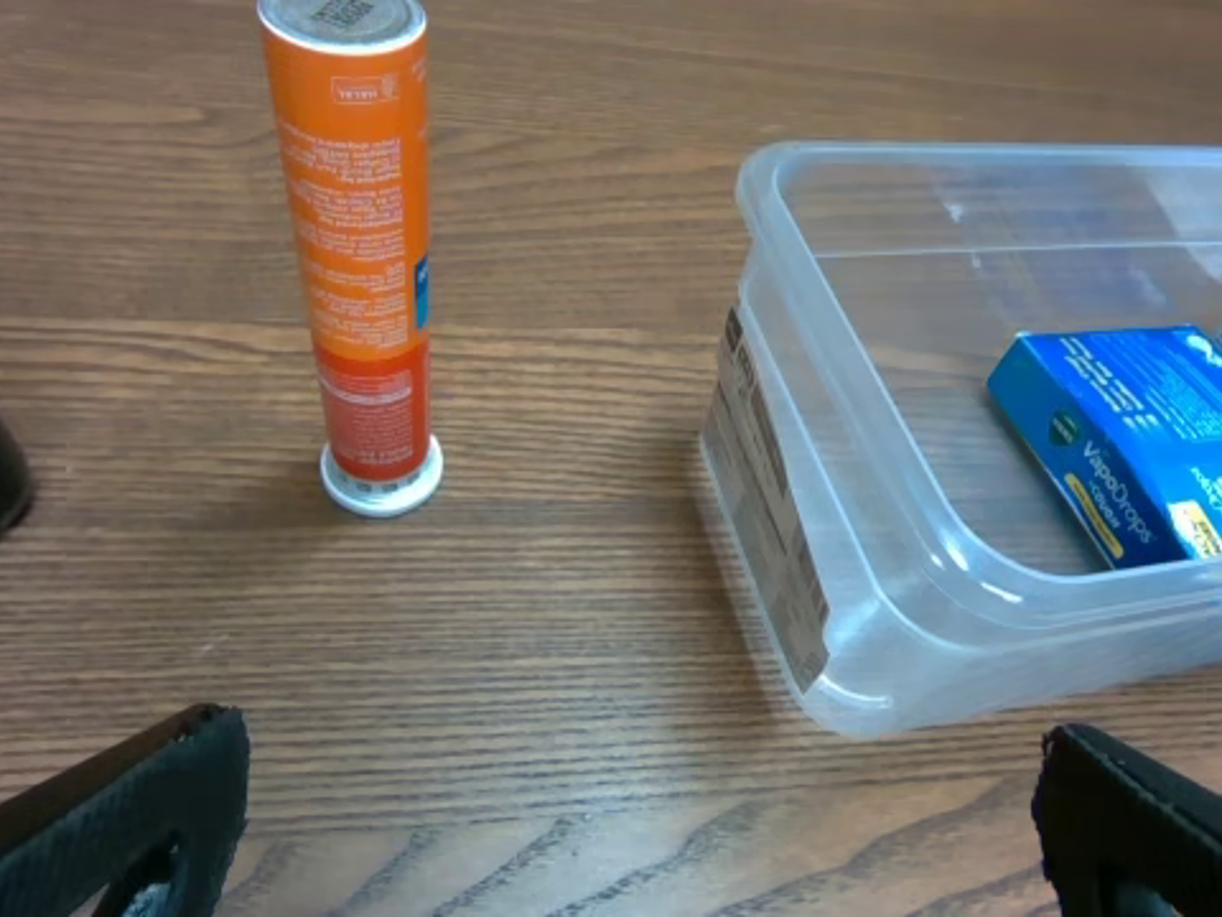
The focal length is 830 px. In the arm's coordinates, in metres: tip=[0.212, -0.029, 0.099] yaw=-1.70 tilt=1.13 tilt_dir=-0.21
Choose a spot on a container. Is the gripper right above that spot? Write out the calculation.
Container: at (945, 610)
Going straight down, the gripper lands: below the picture
Gap right in the picture ≈ 0.067 m
Gap up in the picture ≈ 0.044 m
Picture right, in the arm's axes = (cos(yaw), sin(yaw)) = (cos(-1.70), sin(-1.70)) = (-0.129, -0.992)
Picture up, in the arm's axes = (-sin(yaw), cos(yaw)) = (0.992, -0.129)
Move = gap right * picture right + gap up * picture up = 0.067 * (-0.129, -0.992) + 0.044 * (0.992, -0.129) = (0.035, -0.072) m
New position = tip + move = (0.212, -0.029) + (0.035, -0.072) = (0.247, -0.101) m
Length of the move = sqrt(0.035^2 + (-0.072)^2) = 0.080 m
Lined up (within 0.02 m)? 0.080 >= 0.02, so no
